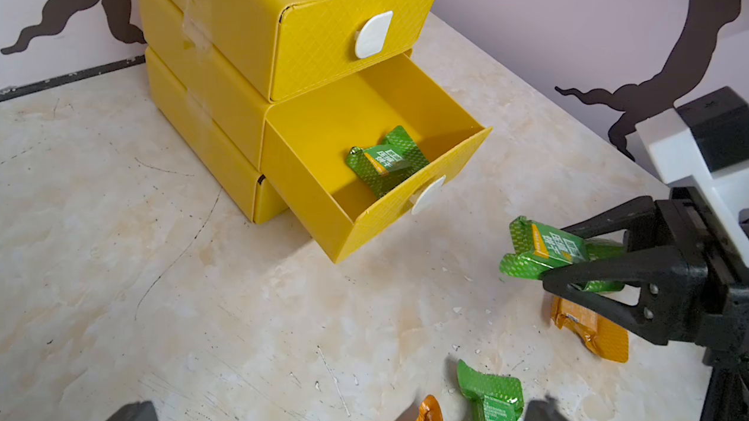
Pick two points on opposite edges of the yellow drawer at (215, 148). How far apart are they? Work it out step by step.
Actual size ~ 20.8 cm
Endpoints: (146, 62), (272, 217)
Size in the image = sqrt((272 - 146)**2 + (217 - 62)**2) = 200 px
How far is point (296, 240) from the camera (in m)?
0.41
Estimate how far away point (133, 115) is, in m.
0.46
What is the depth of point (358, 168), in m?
0.37
